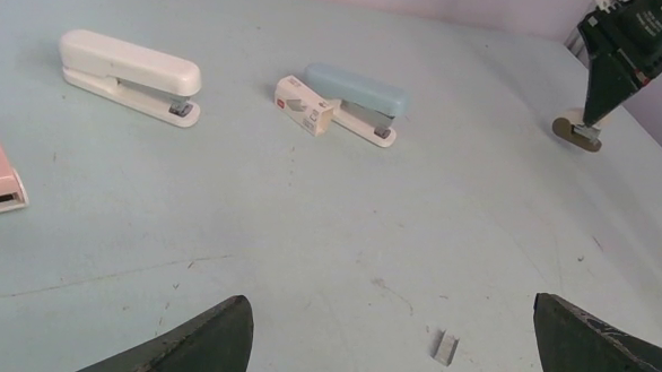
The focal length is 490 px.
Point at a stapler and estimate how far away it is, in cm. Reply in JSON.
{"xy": [133, 75], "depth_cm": 36.9}
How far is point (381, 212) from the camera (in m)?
0.431
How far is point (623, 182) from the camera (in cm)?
64.4
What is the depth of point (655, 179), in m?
0.689
